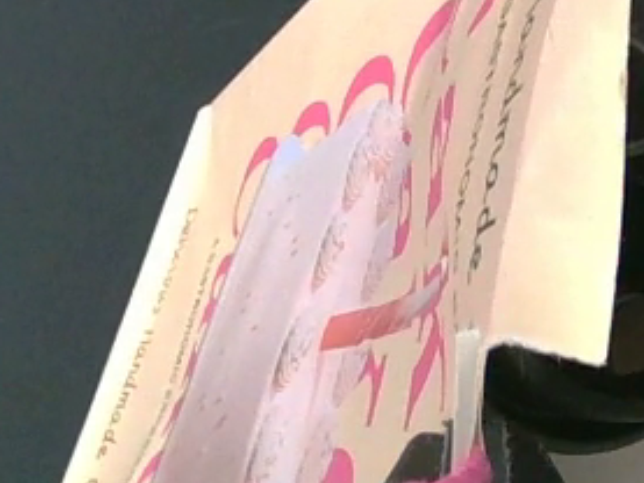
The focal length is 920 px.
measured depth of the spot at x=556, y=59 (centimetres):
9.9
the spot at x=61, y=375 observed depth (centimetres):
43.3
lens-to-spot at x=49, y=217 distance (centimetres):
47.5
the spot at x=12, y=75 depth (centimetres):
53.1
farther item, the spot at x=22, y=289 vs the spot at x=598, y=10:
spot at x=22, y=289
depth of the spot at x=22, y=251 (centimetres):
47.3
